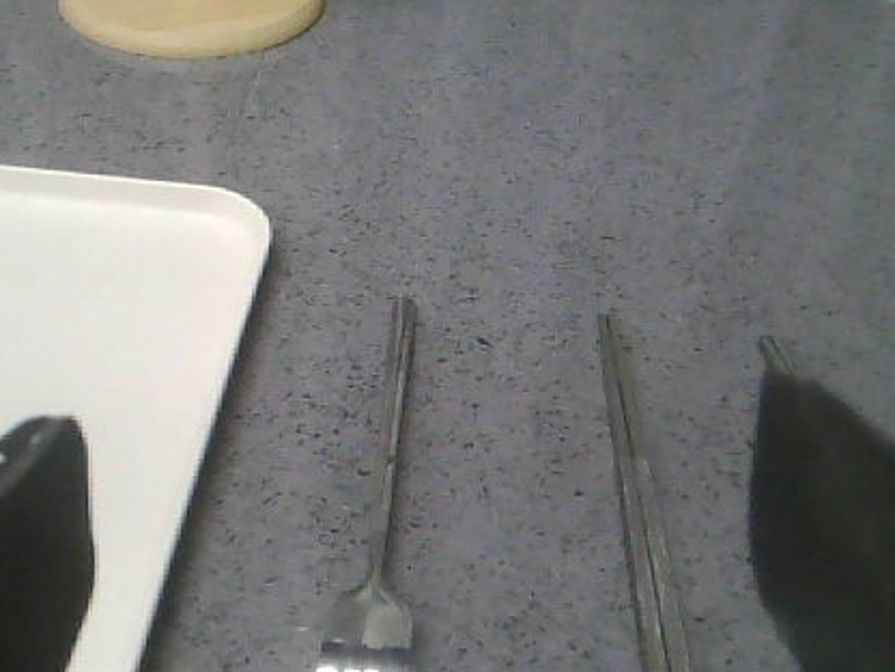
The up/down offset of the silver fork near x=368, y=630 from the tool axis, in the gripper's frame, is 149 mm down.
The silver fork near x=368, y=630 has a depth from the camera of 300 mm.
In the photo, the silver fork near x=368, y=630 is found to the left of the gripper.
